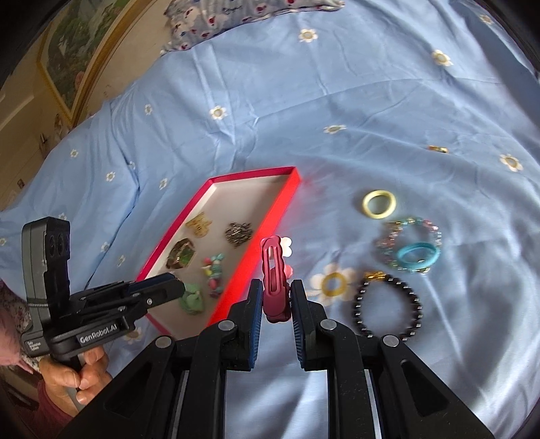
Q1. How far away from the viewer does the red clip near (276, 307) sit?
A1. About 10.6 centimeters.

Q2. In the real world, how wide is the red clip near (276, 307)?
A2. About 1.4 centimeters.

